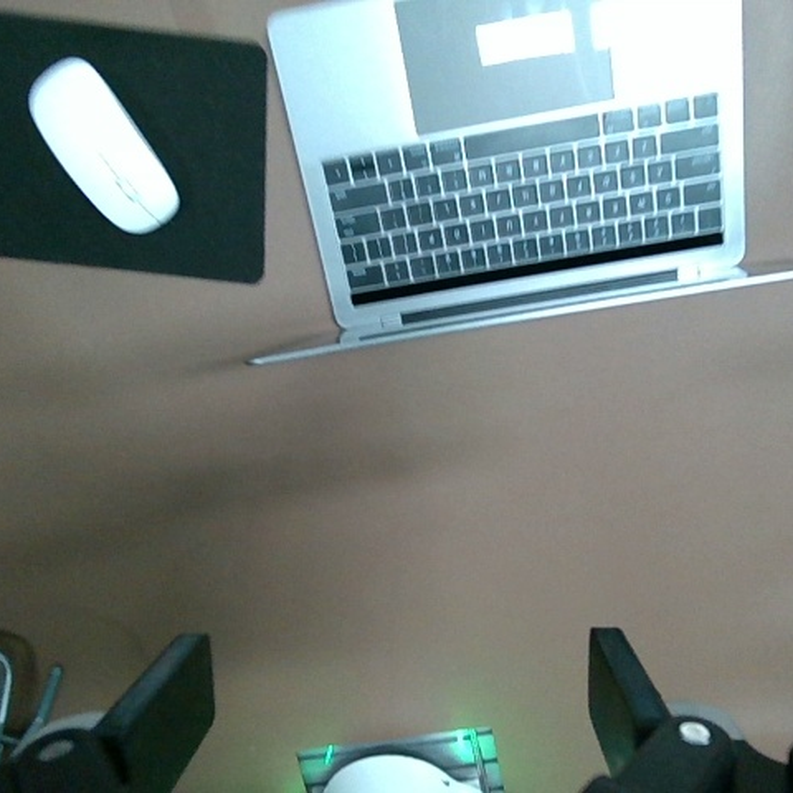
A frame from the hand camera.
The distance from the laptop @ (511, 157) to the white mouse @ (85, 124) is 29 cm.
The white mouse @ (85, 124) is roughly 6 cm across.
